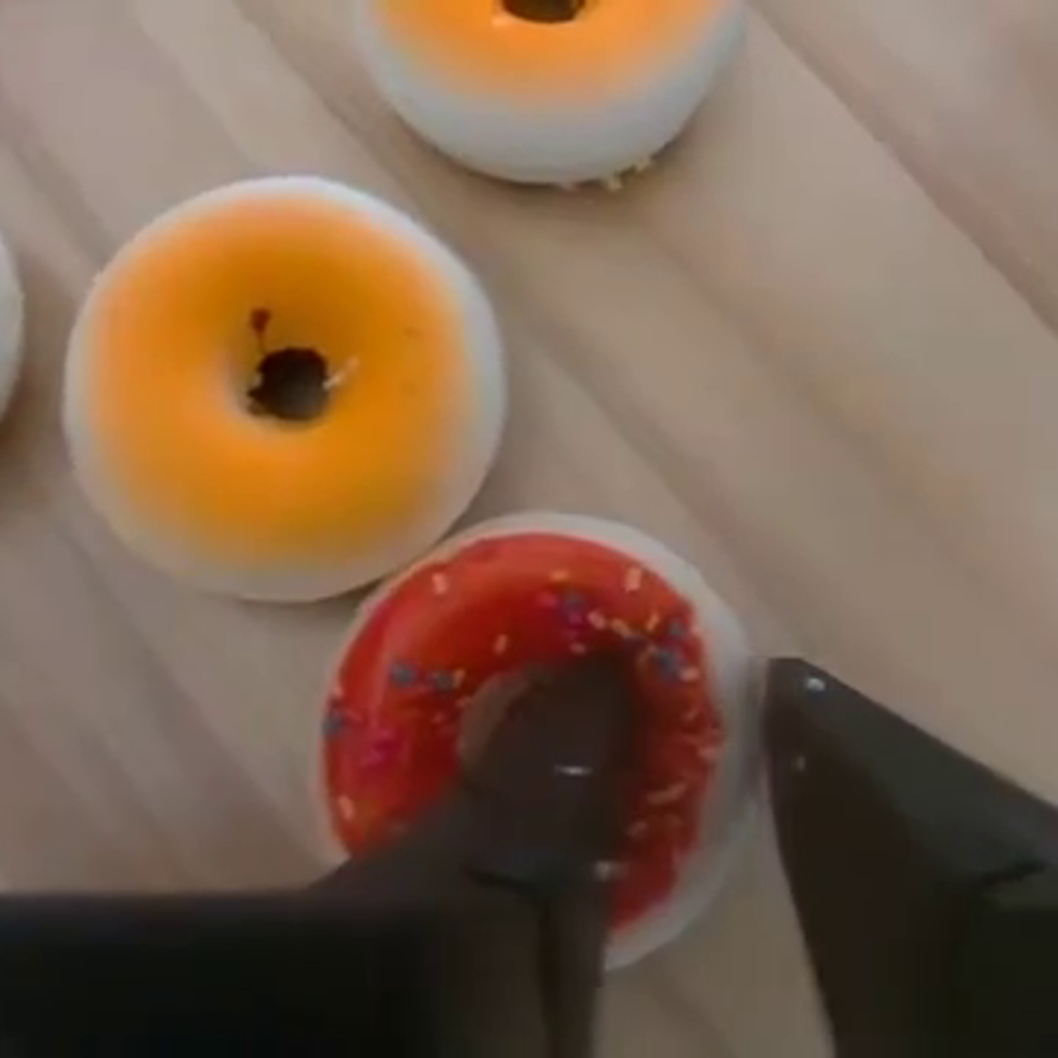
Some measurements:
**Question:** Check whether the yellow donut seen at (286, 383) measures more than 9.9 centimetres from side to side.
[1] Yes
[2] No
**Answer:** 2

